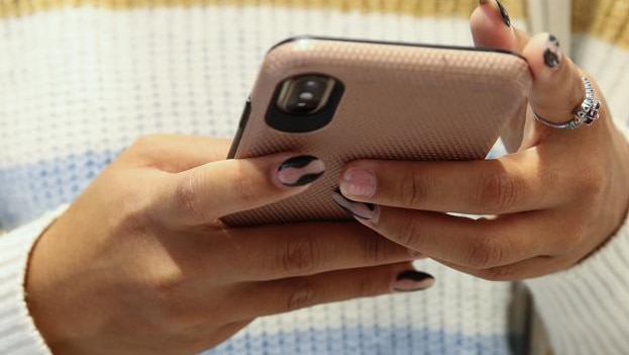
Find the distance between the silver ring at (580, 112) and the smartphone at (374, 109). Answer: 0.078 meters
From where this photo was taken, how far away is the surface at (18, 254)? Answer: 0.448 meters
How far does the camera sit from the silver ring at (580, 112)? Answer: 0.375 meters
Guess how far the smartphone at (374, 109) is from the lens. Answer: 0.339 meters
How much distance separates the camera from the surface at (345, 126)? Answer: 0.347 meters
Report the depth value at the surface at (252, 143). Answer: 0.352 meters
